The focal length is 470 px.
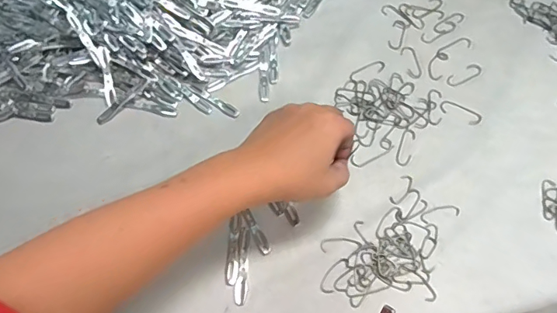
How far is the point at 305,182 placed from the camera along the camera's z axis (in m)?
0.366

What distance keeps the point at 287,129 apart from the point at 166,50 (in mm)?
225

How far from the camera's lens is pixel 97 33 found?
516 millimetres

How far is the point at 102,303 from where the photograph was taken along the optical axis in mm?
318

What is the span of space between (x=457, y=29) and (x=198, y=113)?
0.312m

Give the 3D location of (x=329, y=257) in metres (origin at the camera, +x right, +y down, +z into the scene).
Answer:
(0.047, 0.093, 0.428)

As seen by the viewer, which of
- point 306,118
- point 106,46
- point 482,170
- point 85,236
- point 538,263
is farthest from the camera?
point 106,46

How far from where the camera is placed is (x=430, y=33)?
0.542 m

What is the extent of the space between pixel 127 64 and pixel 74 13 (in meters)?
0.083

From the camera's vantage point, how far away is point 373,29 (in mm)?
551

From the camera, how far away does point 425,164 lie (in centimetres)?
46.8

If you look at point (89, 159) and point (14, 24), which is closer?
point (89, 159)

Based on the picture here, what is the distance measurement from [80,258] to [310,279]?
20.2cm

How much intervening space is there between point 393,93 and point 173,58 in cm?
24.3

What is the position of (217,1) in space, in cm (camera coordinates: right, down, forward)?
(-7.0, -17.8, 54.3)

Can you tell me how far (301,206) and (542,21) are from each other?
1.188 feet

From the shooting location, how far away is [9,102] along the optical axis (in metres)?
0.510

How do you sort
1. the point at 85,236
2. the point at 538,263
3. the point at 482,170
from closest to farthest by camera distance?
the point at 85,236, the point at 538,263, the point at 482,170

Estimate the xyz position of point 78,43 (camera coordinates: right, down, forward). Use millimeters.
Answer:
(-222, -125, 524)

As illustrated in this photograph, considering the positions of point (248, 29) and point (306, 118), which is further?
point (248, 29)

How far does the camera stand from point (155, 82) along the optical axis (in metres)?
0.514

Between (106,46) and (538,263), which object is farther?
(106,46)

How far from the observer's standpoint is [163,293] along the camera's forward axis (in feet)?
1.375
